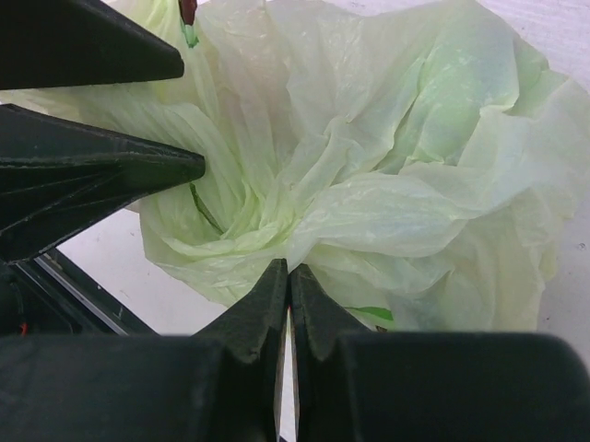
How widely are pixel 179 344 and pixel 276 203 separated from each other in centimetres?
12.5

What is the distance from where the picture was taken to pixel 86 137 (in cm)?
12.1

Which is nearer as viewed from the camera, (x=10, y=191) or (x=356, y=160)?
(x=10, y=191)

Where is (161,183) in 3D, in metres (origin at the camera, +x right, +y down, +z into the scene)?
(-0.051, -0.014, 0.154)

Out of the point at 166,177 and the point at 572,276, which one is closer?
the point at 166,177

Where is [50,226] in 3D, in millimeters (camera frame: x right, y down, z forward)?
(-87, 2, 141)

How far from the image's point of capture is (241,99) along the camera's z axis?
171 millimetres

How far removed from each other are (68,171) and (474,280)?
5.65 inches

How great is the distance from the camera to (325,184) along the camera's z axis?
150 mm

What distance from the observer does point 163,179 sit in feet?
0.496

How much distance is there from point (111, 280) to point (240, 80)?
27.4 centimetres

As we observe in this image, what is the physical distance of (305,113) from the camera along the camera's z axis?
16.2 cm

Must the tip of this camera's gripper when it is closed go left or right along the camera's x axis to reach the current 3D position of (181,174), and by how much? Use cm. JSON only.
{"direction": "left", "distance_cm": 4.1}

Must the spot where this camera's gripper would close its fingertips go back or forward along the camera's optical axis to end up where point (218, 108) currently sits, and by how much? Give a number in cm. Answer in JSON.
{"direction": "forward", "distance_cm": 2.5}

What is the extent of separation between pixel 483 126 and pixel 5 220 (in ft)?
0.524

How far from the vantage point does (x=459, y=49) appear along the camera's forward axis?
14.5cm

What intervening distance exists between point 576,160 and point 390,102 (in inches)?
2.67

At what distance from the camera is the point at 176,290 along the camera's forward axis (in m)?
0.334

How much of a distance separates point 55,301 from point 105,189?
1.053ft

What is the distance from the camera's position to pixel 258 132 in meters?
0.169

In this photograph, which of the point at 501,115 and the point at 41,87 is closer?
the point at 501,115

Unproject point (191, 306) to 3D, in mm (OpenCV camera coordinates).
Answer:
(-85, 70, 328)

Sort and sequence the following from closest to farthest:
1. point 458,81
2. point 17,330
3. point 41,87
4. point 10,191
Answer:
point 10,191, point 458,81, point 41,87, point 17,330

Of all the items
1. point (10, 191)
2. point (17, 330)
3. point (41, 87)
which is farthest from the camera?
point (17, 330)

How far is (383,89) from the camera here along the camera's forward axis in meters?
0.157

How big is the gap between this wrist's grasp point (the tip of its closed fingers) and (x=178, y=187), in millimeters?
60

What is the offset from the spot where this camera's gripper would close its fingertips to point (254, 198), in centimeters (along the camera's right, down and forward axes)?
(-1.4, -2.7, 1.5)
